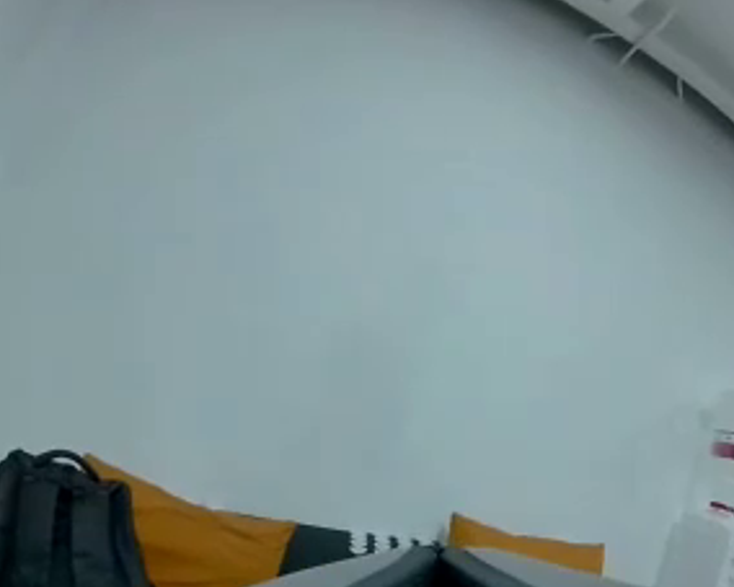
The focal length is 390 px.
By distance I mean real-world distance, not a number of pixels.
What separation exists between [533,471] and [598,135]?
1.21 m

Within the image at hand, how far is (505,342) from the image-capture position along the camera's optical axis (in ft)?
3.52

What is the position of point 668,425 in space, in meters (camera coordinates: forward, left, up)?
(1.090, -1.079, -0.456)

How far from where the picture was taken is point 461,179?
114.5 centimetres

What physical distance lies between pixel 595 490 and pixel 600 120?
1.34 metres

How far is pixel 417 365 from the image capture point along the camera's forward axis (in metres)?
1.03

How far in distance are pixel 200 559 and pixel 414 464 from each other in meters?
0.58

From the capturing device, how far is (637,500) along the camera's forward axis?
1029mm

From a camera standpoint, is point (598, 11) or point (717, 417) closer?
point (717, 417)

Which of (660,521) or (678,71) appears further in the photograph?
(678,71)

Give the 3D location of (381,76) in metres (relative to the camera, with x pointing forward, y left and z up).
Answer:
(1.169, -0.027, 0.676)

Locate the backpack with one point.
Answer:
(42, 559)

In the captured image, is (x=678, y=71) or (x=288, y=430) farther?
(x=678, y=71)

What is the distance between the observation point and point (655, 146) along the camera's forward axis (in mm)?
1286

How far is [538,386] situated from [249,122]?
1.13 meters

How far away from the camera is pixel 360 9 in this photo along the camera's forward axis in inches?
47.35

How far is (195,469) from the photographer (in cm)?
91.4

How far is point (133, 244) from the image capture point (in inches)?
39.09
